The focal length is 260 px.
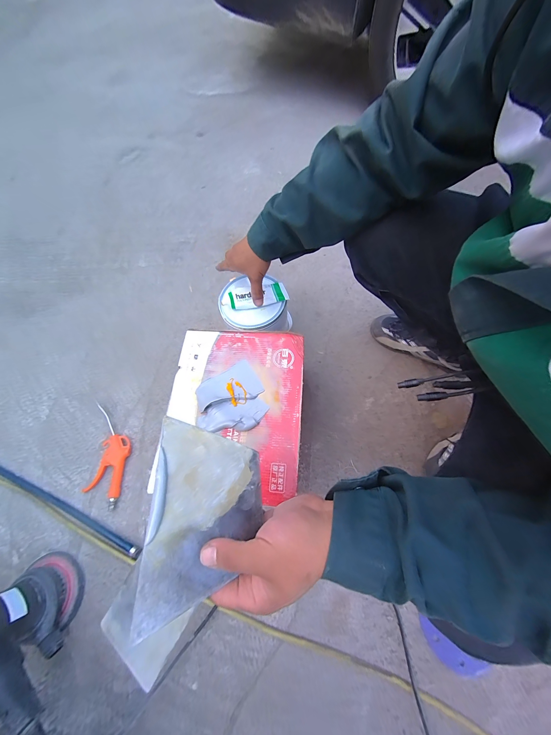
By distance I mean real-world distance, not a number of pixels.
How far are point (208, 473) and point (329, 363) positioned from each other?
1.597 ft

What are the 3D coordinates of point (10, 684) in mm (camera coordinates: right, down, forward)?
(-390, 467, 379)

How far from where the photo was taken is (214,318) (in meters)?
0.776

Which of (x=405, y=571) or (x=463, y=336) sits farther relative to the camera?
(x=463, y=336)

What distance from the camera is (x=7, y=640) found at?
41.1 cm

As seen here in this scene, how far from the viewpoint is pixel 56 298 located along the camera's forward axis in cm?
84.3

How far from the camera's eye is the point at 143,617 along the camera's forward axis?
20.2 cm

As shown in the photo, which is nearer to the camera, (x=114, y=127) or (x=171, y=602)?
(x=171, y=602)

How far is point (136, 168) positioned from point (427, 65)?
122.5 cm

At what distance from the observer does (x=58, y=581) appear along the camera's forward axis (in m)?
0.506

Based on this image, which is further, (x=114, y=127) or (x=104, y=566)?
(x=114, y=127)

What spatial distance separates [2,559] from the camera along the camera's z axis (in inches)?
21.92

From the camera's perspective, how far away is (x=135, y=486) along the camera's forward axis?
0.603m

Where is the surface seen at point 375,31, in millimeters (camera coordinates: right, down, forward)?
(350, -1179, 904)

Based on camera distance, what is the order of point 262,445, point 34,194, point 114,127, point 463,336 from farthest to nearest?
point 114,127 > point 34,194 > point 262,445 > point 463,336

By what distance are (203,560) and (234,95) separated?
1864mm

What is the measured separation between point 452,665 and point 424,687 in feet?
0.203

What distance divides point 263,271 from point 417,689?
2.577 feet

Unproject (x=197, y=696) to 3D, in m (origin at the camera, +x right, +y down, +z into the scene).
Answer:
(-0.139, 0.585, 0.457)

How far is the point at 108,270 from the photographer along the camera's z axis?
2.875 feet

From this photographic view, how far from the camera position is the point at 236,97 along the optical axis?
1.272 m

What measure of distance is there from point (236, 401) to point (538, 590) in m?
0.403

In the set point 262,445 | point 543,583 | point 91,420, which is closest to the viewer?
point 543,583
